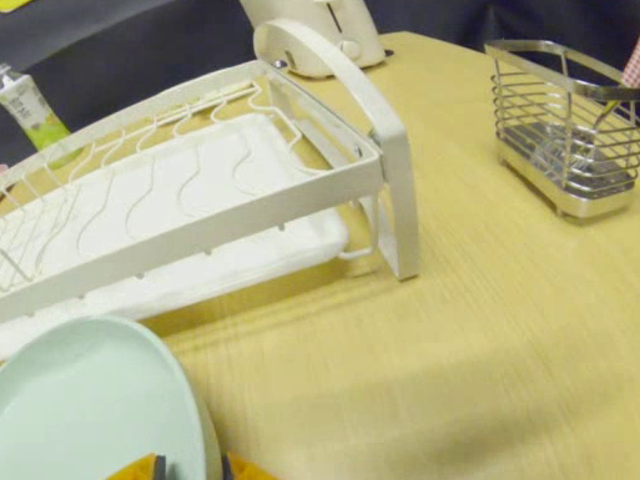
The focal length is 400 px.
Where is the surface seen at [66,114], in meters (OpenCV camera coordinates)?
(-0.482, -0.324, 0.669)

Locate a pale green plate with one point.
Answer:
(48,444)

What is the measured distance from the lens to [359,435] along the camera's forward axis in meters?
0.149

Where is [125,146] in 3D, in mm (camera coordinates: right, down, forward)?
(-264, -164, 514)

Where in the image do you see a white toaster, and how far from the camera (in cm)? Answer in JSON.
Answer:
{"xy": [316, 19], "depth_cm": 42.4}

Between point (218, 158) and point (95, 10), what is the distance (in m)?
0.573

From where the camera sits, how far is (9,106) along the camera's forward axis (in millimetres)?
414

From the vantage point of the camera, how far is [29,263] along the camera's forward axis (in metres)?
0.291

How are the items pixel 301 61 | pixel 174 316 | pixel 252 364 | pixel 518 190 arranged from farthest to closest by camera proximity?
pixel 301 61
pixel 518 190
pixel 174 316
pixel 252 364

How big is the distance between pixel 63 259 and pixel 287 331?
212 millimetres

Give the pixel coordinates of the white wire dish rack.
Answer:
(146, 206)

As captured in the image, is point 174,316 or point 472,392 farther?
point 174,316

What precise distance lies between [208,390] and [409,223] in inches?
5.35

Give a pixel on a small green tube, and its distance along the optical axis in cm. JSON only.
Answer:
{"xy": [29, 109], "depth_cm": 42.9}

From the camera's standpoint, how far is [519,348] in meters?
0.175

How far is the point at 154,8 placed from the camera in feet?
1.996

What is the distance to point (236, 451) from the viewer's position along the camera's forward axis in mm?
147

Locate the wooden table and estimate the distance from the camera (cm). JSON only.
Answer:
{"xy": [484, 368], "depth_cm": 16.9}

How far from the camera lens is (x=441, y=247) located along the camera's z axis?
0.243 meters

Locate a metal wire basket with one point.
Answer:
[564,130]

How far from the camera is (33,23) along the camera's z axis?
52.7 centimetres

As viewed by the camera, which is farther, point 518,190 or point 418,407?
point 518,190

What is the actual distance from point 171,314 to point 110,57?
27.34 inches
